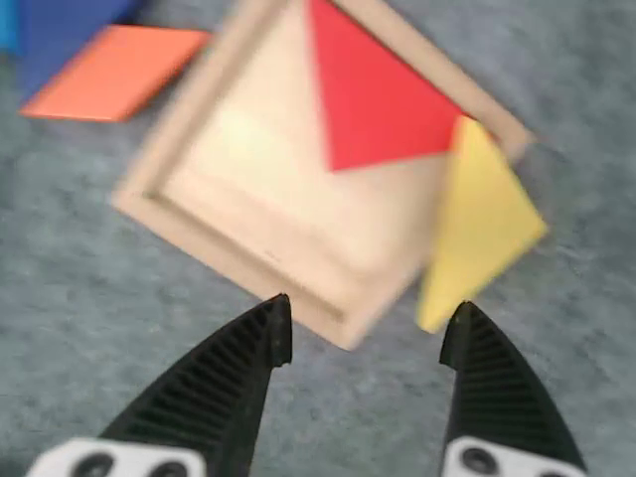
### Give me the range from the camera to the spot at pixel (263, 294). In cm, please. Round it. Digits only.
20

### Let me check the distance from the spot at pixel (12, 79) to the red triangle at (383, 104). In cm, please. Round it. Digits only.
15

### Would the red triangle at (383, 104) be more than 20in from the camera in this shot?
No.

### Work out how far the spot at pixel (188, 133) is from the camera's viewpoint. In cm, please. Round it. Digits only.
18

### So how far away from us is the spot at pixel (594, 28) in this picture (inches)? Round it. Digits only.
7

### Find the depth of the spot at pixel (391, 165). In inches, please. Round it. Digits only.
8

